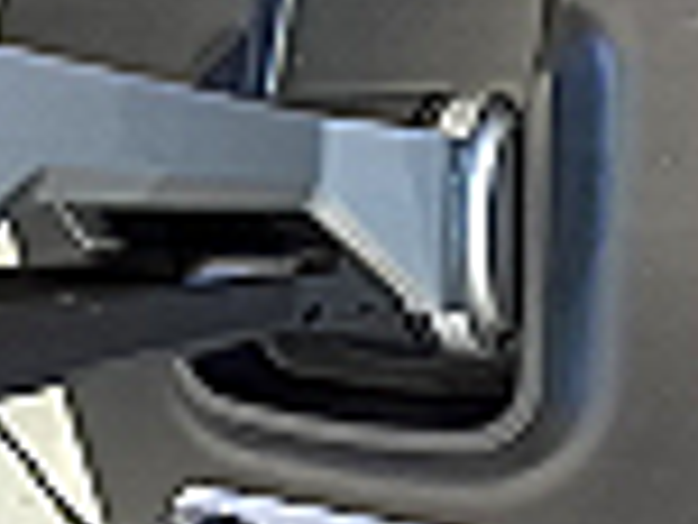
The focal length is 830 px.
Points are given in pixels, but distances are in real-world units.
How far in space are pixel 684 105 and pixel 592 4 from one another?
7.0 centimetres

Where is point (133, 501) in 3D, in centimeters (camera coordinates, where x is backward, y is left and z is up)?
(-53.1, 12.9, -14.5)

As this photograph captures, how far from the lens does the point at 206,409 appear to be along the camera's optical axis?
50.0 cm

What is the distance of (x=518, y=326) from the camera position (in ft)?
1.22

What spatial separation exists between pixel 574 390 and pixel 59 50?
0.41 m

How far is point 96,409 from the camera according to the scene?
1.782ft

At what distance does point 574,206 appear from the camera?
1.252 ft

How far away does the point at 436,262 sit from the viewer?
0.33 m

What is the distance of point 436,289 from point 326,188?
0.252 ft

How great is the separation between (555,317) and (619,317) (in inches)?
1.18

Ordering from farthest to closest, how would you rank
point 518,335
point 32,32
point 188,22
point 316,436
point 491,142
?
point 32,32
point 188,22
point 316,436
point 518,335
point 491,142

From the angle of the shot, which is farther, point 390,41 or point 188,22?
point 188,22

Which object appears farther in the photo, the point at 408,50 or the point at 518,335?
the point at 408,50

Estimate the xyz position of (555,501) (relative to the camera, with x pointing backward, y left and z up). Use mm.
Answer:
(-386, -97, -112)

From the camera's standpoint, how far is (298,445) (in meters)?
0.47

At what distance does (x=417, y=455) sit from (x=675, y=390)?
13.1 cm

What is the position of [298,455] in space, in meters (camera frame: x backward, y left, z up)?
(-0.466, 0.026, -0.105)

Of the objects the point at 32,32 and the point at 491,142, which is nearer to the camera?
the point at 491,142

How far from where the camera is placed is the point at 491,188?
34.6 centimetres

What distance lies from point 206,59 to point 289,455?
240 mm

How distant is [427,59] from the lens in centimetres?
47.4

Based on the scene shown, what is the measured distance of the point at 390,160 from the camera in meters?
0.31

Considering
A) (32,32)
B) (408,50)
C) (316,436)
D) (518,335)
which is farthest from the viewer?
(32,32)
